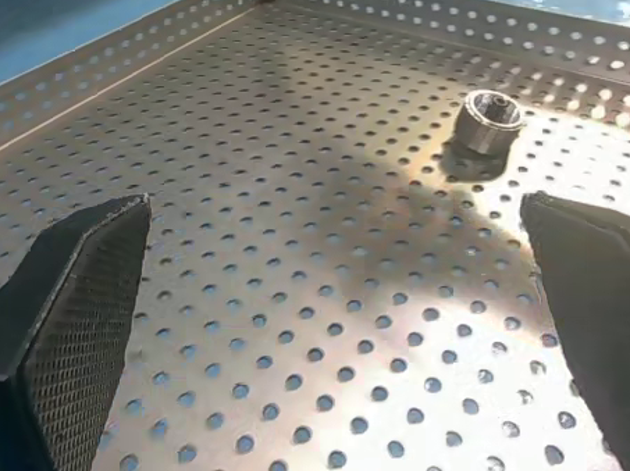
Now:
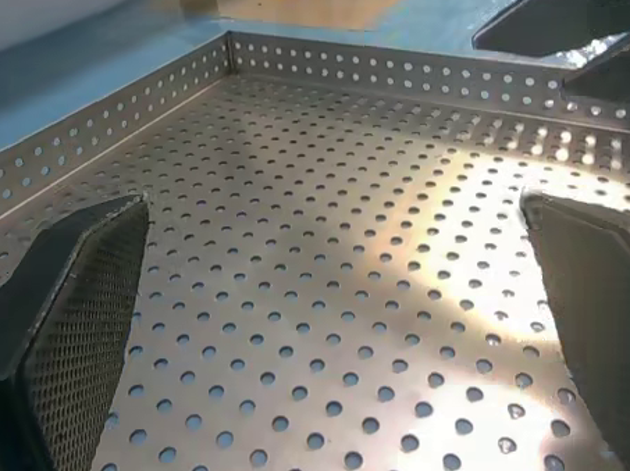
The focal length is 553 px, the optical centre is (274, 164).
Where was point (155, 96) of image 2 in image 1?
[187, 20]
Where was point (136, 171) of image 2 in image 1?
[165, 92]
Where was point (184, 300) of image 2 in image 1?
[191, 211]
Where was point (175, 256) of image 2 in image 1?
[189, 172]
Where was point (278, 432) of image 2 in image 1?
[256, 328]
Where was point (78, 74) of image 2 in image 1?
out of view
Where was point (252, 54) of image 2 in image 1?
out of view
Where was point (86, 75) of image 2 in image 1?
out of view
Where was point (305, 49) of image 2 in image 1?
out of view
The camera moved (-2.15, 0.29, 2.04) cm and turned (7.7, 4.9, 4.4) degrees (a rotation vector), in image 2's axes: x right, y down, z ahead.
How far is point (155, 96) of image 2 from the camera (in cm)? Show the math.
In image 1: (187, 20)
Lens distortion: small
Without the rotation = (187, 20) rotated by (-7.7, -4.9, -4.4) degrees = (133, 104)
Disparity in x = 133 − 155 = -22 px
Pixels from centre = 133 − 274 = -141 px
Depth = (focal length × move right − pixels from centre × move ahead) ÷ disparity = (553 × (-2.15) − (-141) × 2.04) ÷ (-22) = (-1188.95 − (-287.64)) ÷ (-22) = -901.31 ÷ (-22) = 41.0 cm
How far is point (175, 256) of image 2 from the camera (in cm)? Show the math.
In image 1: (189, 172)
Lens distortion: small
Without the rotation = (189, 172) rotated by (-7.7, -4.9, -4.4) degrees = (142, 256)
Disparity in x = 142 − 175 = -33 px
Pixels from centre = 142 − 274 = -132 px
Depth = (focal length × move right − pixels from centre × move ahead) ÷ disparity = (553 × (-2.15) − (-132) × 2.04) ÷ (-33) = (-1188.95 − (-269.28)) ÷ (-33) = -919.67 ÷ (-33) = 27.9 cm
